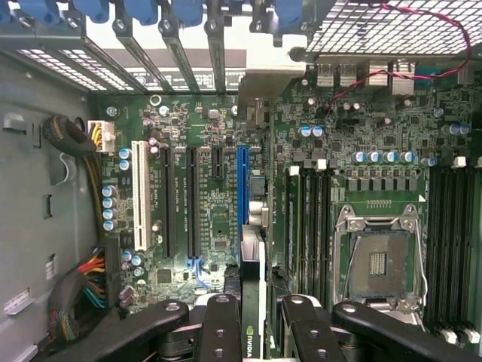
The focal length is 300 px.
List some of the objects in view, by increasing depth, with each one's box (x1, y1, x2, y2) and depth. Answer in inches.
black cable bundle: [42, 115, 103, 240], 6.9 in
black cable bundle: [47, 248, 107, 350], 7.5 in
white PCI slot: [131, 141, 151, 250], 9.1 in
blue plastic clip: [187, 258, 196, 269], 9.2 in
blue PCIe slot: [236, 146, 249, 235], 9.3 in
green computer motherboard: [97, 73, 482, 314], 9.8 in
metal CPU socket: [332, 204, 423, 308], 9.9 in

